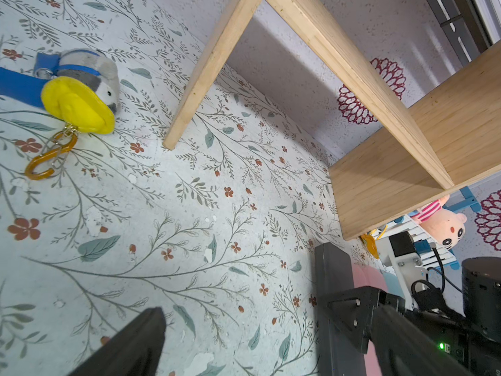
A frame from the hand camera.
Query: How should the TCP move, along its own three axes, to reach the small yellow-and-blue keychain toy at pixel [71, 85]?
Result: 0.191 metres left, then 0.074 metres up, then 0.172 metres forward
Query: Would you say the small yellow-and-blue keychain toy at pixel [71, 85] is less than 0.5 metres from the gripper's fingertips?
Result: Yes
